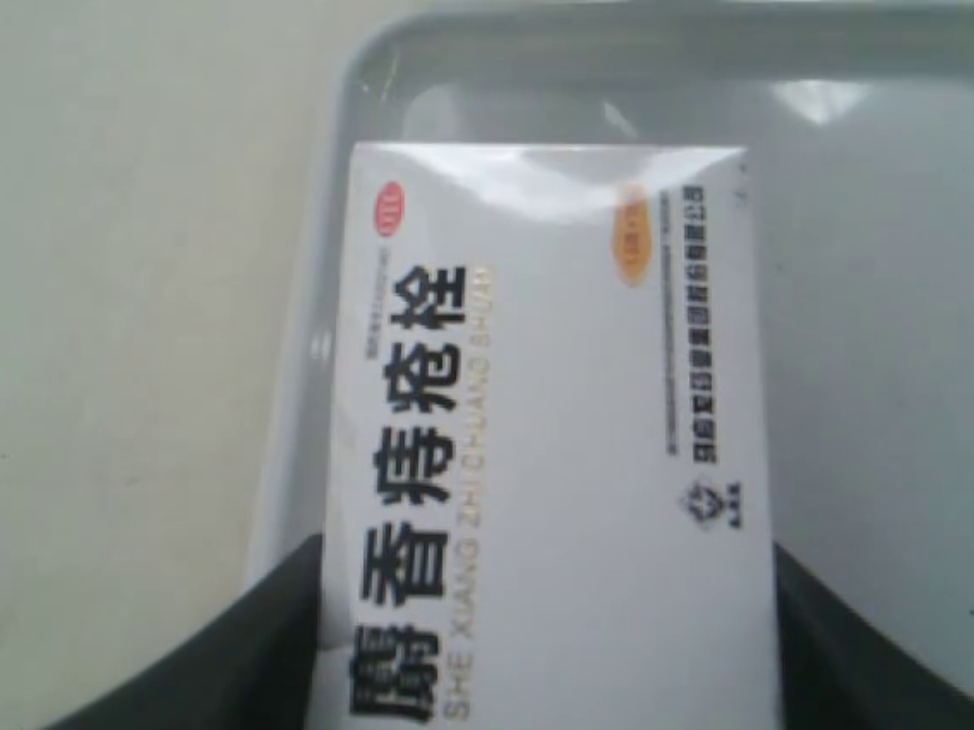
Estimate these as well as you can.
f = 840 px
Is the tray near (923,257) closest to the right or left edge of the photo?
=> Right.
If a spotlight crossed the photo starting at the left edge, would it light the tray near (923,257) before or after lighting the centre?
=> After.
